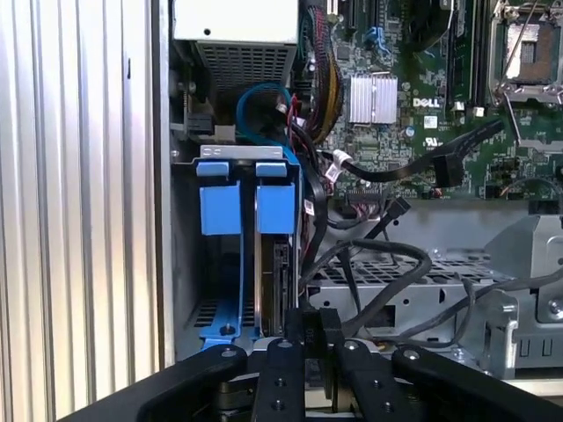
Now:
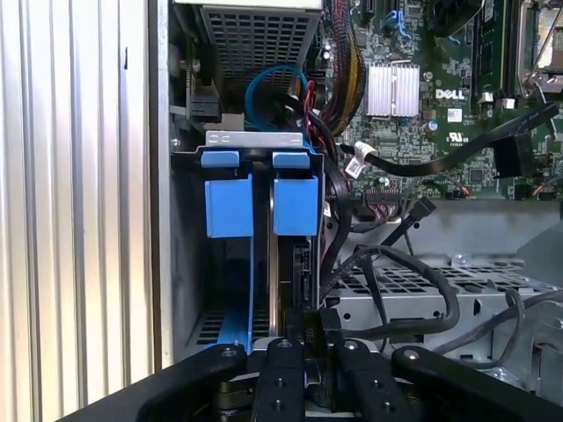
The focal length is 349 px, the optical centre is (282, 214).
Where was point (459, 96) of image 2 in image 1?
[435, 104]
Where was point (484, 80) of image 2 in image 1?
[456, 90]
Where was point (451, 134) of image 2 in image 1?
[427, 139]
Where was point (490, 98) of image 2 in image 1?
[461, 107]
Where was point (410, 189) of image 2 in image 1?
[389, 189]
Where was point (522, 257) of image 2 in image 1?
[489, 251]
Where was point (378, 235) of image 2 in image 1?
[360, 231]
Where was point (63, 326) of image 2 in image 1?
[73, 314]
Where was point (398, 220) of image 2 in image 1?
[378, 218]
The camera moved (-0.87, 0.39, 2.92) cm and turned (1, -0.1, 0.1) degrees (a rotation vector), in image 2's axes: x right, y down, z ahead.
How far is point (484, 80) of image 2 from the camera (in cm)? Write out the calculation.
Match in image 1: (456, 90)
Lens distortion: small
Without the rotation = (456, 90) rotated by (-1, 0.1, -0.1) degrees = (455, 96)
Parallax in x = 455 - 484 = -29 px
Pixels from centre = 455 - 282 = 173 px
Depth = (focal length · move right - pixels from centre · move ahead) / parallax = (349 · (-0.87) - 173 · 2.92) / (-29) = (-303.63 - 505.16) / (-29) = -808.79 / (-29) = 27.9 cm
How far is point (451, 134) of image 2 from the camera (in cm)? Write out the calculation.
Match in image 1: (427, 139)
Lens distortion: small
Without the rotation = (427, 139) rotated by (-1, 0.1, -0.1) degrees = (427, 145)
Parallax in x = 427 - 451 = -24 px
Pixels from centre = 427 - 282 = 145 px
Depth = (focal length · move right - pixels from centre · move ahead) / parallax = (349 · (-0.87) - 145 · 2.92) / (-24) = (-303.63 - 423.4) / (-24) = -727.03 / (-24) = 30.3 cm
